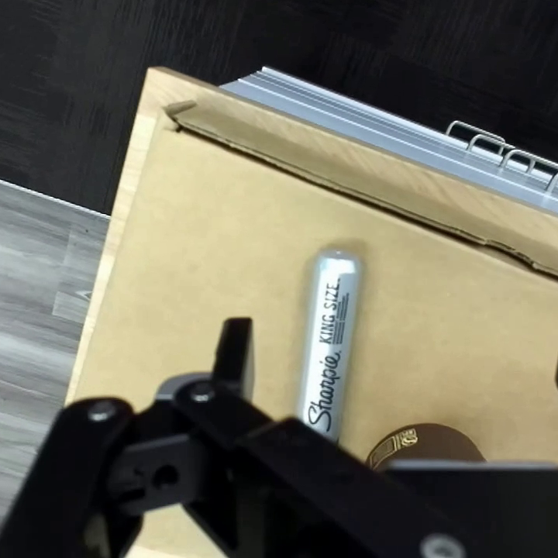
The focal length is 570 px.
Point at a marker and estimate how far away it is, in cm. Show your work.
Position in the image: (328, 349)
Edge pixels: (306, 341), (350, 347)
Size in the image = sqrt((350 - 306)**2 + (347 - 341)**2) = 44 px
Real size ~ 2.0 cm
Depth = focal length * real size / size in the image = 570 * 2.0 / 44 = 25.9 cm
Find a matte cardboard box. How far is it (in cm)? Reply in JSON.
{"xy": [206, 248], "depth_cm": 24.6}
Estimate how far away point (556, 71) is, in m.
1.153
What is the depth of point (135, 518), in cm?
11.2
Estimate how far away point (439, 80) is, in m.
1.153
